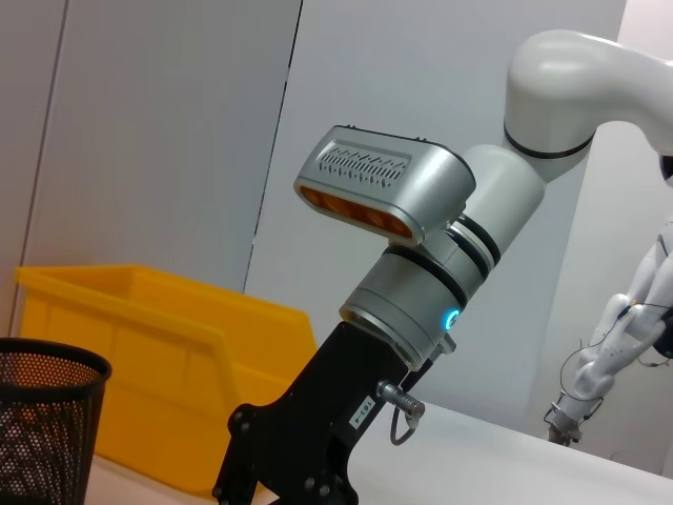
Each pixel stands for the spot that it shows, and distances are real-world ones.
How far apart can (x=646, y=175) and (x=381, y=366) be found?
2.208 m

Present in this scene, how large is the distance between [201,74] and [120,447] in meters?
0.399

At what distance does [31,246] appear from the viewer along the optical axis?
0.524 meters

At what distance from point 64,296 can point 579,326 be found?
2.167 metres

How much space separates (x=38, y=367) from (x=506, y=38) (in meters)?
0.660

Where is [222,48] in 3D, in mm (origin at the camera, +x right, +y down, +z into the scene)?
(-119, -229, 716)

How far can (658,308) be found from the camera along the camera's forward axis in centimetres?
172.2

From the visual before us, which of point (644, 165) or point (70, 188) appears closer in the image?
point (70, 188)

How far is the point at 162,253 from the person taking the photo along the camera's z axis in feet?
2.287

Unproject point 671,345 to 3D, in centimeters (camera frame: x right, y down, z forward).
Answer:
(93.6, 25.0, 177.2)

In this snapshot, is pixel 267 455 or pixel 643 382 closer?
pixel 267 455

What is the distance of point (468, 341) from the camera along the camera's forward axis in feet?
2.674

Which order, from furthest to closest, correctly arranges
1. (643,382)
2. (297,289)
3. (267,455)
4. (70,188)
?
(643,382)
(297,289)
(70,188)
(267,455)

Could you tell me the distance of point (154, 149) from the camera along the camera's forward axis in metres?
0.641

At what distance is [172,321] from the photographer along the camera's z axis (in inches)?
17.23

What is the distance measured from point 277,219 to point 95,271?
362 mm

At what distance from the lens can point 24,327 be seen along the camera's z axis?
1.615 ft

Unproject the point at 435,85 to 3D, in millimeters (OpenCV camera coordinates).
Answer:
(136, -216, 823)

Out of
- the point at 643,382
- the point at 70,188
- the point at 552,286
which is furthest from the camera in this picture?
the point at 643,382

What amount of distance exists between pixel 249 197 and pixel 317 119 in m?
0.140

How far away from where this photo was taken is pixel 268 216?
89.4 cm

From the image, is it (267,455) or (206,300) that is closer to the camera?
(267,455)

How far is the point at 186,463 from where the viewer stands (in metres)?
0.445
